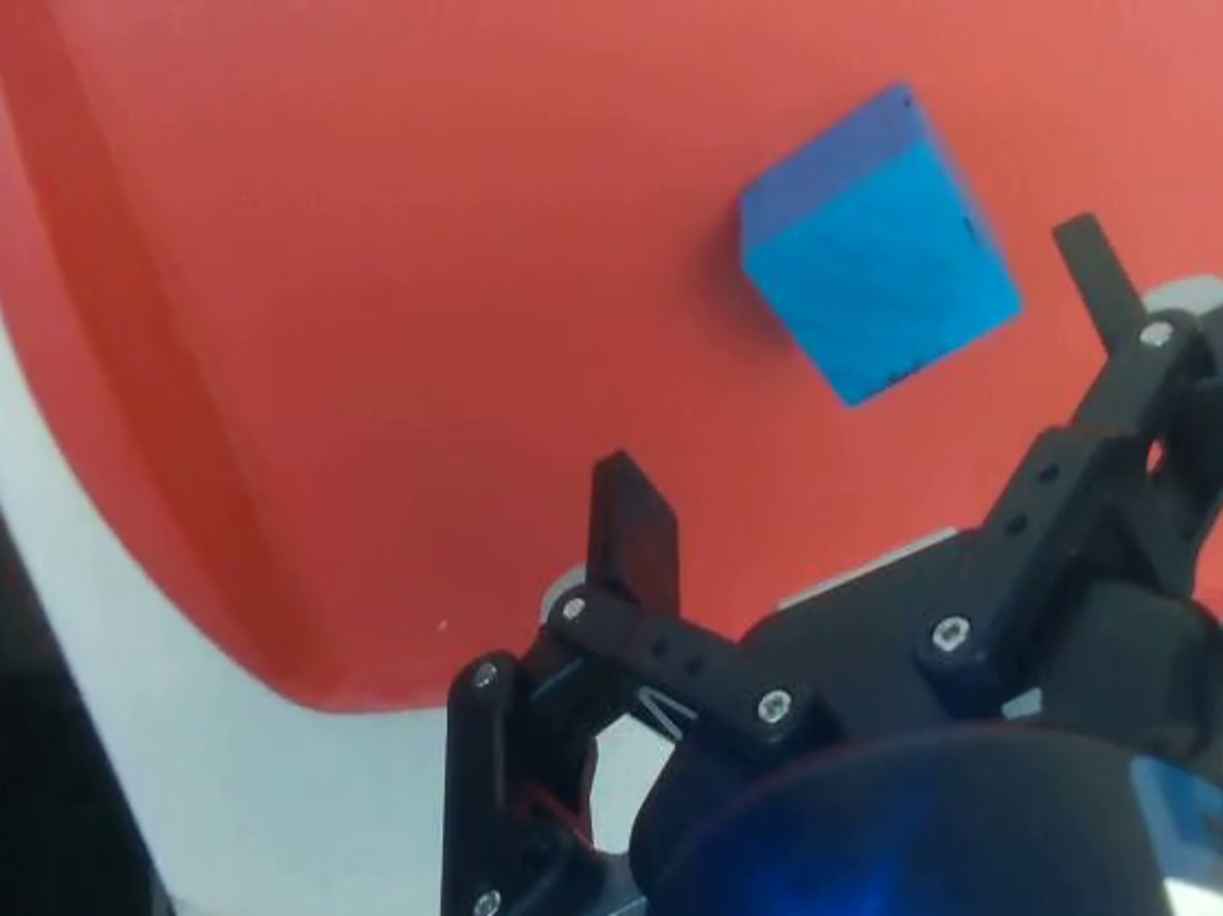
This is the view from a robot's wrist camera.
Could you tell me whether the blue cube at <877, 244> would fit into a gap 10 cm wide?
yes
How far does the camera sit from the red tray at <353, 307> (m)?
The camera is 0.374 m from the red tray at <353, 307>.
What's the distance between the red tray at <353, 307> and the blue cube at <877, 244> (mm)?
It comes to 153 mm.
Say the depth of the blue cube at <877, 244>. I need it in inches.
The depth is 12.0 in.
